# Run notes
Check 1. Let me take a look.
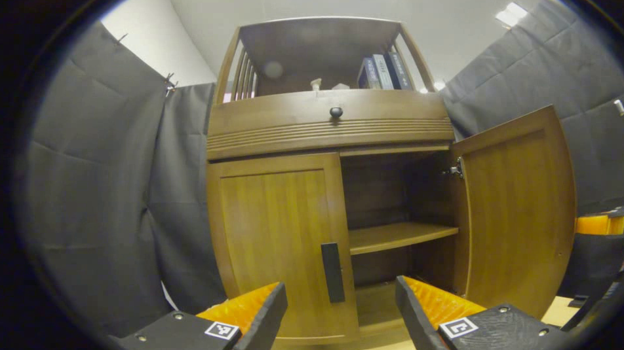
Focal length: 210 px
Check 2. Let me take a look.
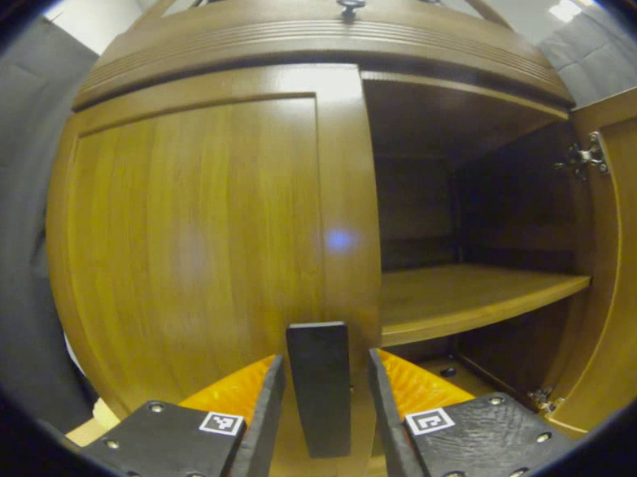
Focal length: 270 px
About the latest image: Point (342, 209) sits 15.0 centimetres from the camera.
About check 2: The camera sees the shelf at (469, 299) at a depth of 23.4 centimetres.
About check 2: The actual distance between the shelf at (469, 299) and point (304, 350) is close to 19.6 centimetres.
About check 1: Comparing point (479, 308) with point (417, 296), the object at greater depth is point (417, 296).
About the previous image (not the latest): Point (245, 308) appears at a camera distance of 9.1 centimetres.
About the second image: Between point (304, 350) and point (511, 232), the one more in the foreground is point (304, 350).
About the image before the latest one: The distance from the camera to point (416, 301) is 8.5 centimetres.
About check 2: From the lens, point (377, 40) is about 15.3 centimetres away.
